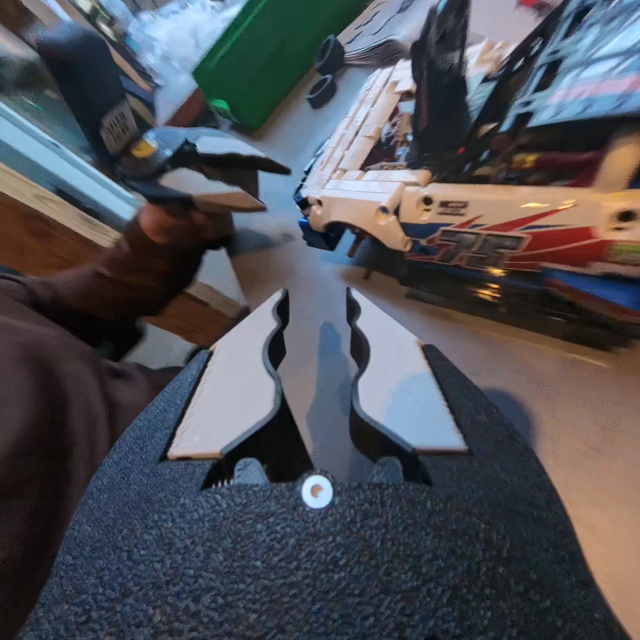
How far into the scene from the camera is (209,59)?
0.53 metres

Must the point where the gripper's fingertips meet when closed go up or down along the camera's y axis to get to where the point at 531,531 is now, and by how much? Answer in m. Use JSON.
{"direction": "down", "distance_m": 0.053}

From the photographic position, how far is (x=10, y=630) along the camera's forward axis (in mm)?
142

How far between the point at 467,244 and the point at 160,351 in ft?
6.37

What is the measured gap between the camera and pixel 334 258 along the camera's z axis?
231 mm

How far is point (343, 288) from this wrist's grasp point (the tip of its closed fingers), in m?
0.06

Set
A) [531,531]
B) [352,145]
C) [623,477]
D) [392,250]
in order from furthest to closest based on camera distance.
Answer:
1. [392,250]
2. [352,145]
3. [623,477]
4. [531,531]

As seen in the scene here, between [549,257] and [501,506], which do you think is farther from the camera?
[549,257]

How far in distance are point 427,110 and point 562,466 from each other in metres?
0.16

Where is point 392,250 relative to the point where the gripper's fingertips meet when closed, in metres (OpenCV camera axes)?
(0.055, -0.038, 0.047)

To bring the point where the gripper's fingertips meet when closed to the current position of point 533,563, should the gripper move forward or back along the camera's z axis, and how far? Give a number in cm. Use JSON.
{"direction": "back", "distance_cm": 10.7}

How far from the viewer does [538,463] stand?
62 millimetres

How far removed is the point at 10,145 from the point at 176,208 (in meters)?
4.81

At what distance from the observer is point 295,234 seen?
278 millimetres

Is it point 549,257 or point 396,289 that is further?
point 396,289

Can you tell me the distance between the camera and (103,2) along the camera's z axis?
2.81 meters

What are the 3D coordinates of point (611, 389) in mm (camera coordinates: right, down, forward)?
(118, 28, 109)

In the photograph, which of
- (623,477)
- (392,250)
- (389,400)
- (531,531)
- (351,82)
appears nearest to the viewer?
(531,531)

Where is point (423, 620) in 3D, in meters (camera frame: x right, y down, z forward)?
(0.014, 0.042, 0.038)

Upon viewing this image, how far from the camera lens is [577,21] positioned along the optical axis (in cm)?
9.4

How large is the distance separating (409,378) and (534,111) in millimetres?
96

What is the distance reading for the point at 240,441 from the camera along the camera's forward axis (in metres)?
0.06

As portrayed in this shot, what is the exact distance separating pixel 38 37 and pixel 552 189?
317 millimetres

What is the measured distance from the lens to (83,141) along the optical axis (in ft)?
14.01

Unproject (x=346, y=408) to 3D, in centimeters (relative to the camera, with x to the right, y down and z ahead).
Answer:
(1.7, 5.5, 16.7)

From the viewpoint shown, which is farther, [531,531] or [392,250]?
[392,250]

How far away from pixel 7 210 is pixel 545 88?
99.3cm
